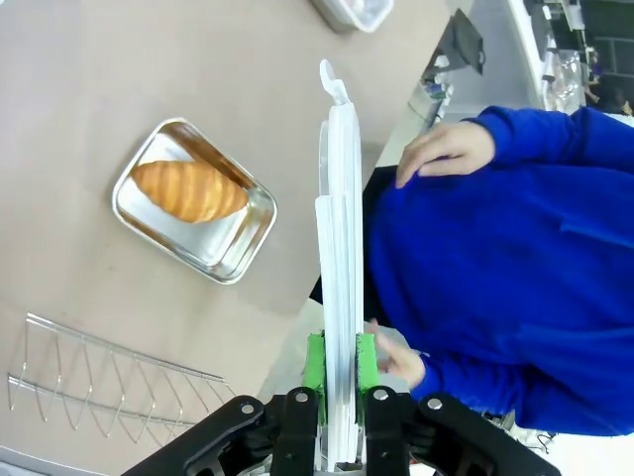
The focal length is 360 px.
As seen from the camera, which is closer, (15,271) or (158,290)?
(15,271)

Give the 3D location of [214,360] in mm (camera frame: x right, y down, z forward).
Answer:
(-126, 147, 453)

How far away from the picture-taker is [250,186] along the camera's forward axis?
431mm

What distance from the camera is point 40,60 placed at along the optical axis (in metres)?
0.272

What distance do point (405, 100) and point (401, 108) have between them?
19 millimetres

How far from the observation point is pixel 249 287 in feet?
1.536

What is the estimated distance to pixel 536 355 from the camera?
0.394m

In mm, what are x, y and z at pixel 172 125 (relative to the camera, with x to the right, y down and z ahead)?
(-149, -135, 359)

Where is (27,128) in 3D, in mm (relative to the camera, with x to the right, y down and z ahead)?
(-297, -127, 281)

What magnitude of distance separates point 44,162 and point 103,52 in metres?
0.137

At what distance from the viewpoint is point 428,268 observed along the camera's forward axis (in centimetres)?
49.9

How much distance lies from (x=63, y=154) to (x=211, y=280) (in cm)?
23.2

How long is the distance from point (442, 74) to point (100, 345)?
86.69 inches

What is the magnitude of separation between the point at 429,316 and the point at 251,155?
33.6 centimetres

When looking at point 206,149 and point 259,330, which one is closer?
point 206,149

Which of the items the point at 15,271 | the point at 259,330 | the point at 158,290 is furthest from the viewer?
the point at 259,330

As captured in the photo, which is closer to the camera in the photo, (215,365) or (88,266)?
(88,266)

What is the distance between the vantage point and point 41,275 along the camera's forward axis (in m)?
0.315

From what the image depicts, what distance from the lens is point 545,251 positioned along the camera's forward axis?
15.46 inches

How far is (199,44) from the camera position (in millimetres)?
374

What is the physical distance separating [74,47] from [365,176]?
0.444m

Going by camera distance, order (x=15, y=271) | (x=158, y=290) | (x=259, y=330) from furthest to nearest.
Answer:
(x=259, y=330), (x=158, y=290), (x=15, y=271)

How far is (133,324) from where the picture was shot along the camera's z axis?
38.4 cm
